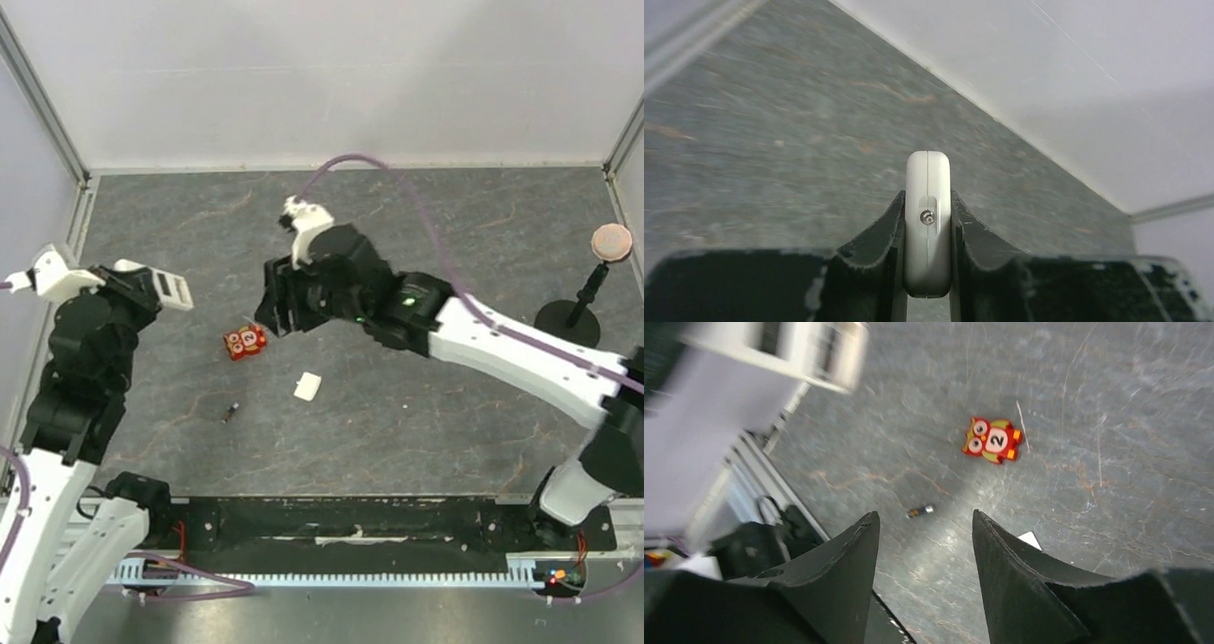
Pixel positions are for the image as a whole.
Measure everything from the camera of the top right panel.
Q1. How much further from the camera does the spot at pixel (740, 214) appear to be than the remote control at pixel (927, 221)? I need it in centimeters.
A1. About 24.0 cm.

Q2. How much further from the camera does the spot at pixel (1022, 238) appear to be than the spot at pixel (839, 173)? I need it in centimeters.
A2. About 16.5 cm.

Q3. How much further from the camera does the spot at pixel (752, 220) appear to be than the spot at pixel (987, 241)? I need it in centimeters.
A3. About 26.0 cm.

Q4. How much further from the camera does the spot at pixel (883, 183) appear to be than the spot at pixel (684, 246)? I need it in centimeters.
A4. About 16.5 cm.

